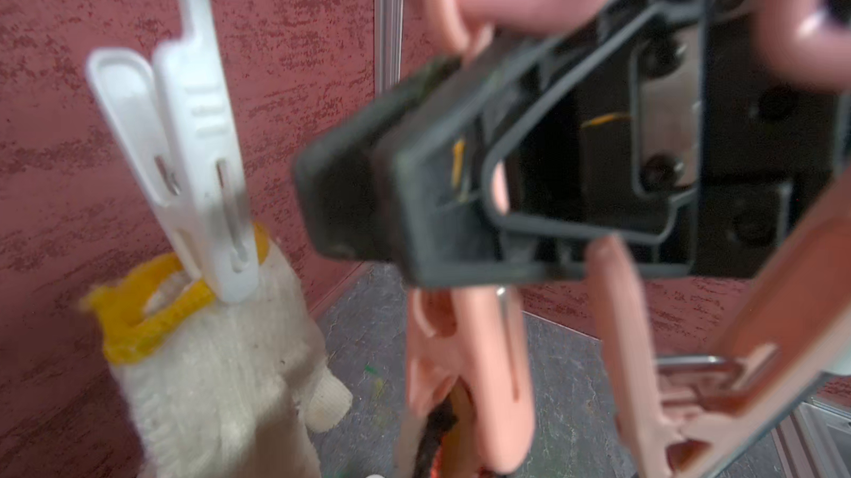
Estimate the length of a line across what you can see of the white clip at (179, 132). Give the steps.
True span ≈ 2.5 cm
Edges: (118, 145), (233, 122)
Span in the image = √((233 - 118)² + (145 - 122)²) = 117 px
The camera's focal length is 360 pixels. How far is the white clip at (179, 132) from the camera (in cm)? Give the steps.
Depth = focal length × true span / span in the image = 360 × 2.5 / 117 = 7.7 cm
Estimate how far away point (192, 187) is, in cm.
7.9
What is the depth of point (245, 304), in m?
0.102
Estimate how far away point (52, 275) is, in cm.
27.8
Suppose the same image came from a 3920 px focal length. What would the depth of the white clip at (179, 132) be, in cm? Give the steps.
Depth = focal length × true span / span in the image = 3920 × 2.5 / 117 = 83.8 cm
